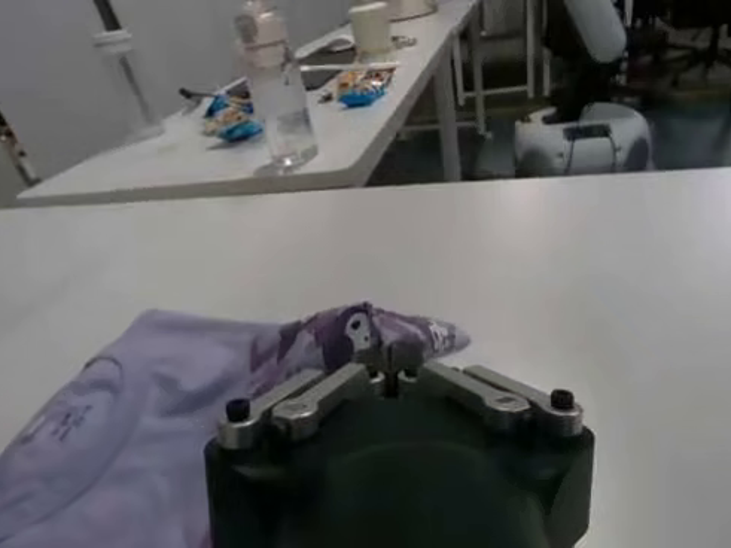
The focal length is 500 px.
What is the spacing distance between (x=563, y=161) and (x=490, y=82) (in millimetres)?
1873

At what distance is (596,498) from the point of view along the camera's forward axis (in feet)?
0.729

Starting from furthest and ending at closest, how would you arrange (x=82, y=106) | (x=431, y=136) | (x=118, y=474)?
1. (x=431, y=136)
2. (x=82, y=106)
3. (x=118, y=474)

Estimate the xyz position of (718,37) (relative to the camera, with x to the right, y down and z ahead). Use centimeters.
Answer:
(227.0, -151.9, 300.2)

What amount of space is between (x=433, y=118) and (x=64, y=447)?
3.293 metres

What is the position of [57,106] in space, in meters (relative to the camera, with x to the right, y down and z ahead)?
(-1.012, -0.552, 1.699)

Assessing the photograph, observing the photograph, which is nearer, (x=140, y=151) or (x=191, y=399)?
(x=191, y=399)

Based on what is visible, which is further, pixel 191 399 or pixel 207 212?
pixel 207 212

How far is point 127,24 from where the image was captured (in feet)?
6.501

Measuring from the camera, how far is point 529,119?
2.190 meters

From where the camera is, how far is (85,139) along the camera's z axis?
1794mm

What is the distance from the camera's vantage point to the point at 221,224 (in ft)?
1.919

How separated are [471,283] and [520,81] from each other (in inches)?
140.25

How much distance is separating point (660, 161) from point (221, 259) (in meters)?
2.358

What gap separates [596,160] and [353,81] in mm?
1342

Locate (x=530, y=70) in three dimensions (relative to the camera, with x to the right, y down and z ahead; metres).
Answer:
(1.158, -1.420, 3.372)

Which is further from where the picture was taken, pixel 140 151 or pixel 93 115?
pixel 93 115

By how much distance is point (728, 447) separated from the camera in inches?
9.03

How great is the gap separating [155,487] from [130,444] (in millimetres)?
45

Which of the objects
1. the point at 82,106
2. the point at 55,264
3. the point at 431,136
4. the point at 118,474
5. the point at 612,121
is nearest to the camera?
the point at 118,474

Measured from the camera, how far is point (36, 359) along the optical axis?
424 millimetres

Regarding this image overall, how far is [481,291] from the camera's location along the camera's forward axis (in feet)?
1.227

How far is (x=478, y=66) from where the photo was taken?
285.7 centimetres
